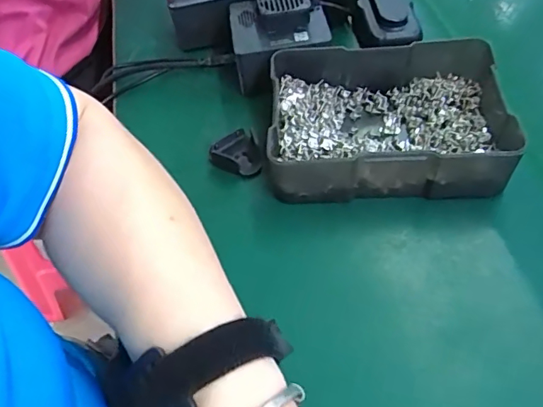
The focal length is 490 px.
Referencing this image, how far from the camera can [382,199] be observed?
341 mm

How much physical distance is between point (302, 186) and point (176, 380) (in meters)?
0.162

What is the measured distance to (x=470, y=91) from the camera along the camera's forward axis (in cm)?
37.5

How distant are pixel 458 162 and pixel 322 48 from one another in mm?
139

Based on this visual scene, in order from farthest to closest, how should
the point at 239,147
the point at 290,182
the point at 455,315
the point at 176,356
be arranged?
1. the point at 239,147
2. the point at 290,182
3. the point at 455,315
4. the point at 176,356

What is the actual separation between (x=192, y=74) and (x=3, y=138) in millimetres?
236

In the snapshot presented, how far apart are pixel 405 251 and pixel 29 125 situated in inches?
9.09

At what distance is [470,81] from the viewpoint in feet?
1.241

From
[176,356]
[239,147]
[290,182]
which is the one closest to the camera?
[176,356]

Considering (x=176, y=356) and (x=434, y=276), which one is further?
(x=434, y=276)

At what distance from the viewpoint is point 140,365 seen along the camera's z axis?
0.207 meters

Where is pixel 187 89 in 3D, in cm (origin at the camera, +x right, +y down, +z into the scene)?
(-7.4, -10.1, 43.3)

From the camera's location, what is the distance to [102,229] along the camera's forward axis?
23.2 cm

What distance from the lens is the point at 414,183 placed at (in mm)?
329

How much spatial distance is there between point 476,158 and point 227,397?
0.203 m

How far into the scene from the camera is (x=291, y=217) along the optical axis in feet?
1.113

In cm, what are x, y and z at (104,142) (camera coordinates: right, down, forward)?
(-9.0, -3.3, 26.6)

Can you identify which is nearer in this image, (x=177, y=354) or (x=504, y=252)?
(x=177, y=354)

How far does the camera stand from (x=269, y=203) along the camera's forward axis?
34.8cm

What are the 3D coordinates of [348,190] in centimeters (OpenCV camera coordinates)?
(5.3, -0.9, 33.4)

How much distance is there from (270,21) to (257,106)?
0.221 feet

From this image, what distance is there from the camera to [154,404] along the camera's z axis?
0.201 m
